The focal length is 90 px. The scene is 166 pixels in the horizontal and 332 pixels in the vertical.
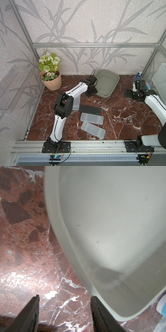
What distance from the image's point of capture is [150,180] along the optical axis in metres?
0.184

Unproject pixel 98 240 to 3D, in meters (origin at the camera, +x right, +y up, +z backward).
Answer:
(0.024, 0.014, -0.166)

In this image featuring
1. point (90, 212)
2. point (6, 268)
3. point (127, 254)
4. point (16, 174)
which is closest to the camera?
point (16, 174)

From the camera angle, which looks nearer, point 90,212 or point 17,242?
point 17,242

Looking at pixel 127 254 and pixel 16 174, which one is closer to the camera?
pixel 16 174

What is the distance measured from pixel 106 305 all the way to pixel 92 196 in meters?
0.137

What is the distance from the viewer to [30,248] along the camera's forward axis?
0.112 metres

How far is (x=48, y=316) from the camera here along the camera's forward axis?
165 mm

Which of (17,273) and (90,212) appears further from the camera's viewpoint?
(90,212)

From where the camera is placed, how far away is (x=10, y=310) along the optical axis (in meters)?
0.123

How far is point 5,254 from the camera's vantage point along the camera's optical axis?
98mm

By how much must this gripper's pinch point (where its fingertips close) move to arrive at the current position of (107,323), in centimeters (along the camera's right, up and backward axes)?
(3.4, 0.5, 2.8)

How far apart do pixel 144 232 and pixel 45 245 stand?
8.10 inches

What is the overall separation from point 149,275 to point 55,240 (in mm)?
214

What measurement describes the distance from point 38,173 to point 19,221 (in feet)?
0.176

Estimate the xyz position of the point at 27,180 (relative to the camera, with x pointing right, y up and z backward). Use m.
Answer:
(-0.059, 0.069, -0.090)

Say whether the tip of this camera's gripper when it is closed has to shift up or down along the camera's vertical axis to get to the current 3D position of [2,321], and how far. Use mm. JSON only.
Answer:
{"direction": "down", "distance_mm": 55}

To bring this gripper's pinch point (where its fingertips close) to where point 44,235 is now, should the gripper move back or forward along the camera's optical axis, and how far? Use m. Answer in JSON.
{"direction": "forward", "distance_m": 0.023}

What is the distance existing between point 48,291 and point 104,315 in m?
0.108

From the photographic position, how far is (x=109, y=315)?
0.073 meters

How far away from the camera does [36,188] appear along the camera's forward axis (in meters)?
0.096

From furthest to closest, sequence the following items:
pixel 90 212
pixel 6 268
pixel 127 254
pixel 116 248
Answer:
pixel 127 254 > pixel 116 248 > pixel 90 212 > pixel 6 268

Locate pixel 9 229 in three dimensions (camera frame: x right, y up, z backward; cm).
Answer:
(-8.5, 2.1, -9.3)

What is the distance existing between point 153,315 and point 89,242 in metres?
0.452

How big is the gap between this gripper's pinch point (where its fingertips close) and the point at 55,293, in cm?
7.3

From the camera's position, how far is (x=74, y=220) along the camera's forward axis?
0.431 ft

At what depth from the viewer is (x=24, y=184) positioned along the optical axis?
0.089 metres
